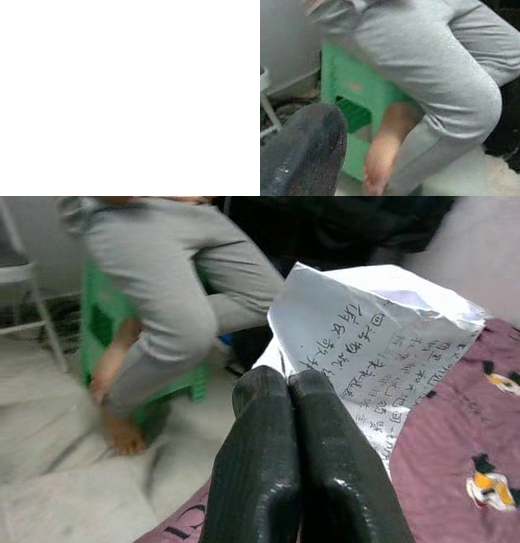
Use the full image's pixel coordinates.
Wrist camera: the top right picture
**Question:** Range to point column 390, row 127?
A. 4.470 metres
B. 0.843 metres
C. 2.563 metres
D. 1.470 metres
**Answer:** B.

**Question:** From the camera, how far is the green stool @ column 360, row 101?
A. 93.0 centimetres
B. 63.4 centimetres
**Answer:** A.

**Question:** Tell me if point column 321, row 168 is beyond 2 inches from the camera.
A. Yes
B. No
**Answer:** A.

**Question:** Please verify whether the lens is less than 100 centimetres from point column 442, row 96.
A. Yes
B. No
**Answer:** A.

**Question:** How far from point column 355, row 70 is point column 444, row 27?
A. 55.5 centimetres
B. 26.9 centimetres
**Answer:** B.

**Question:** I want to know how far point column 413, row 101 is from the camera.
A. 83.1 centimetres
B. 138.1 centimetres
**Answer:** A.

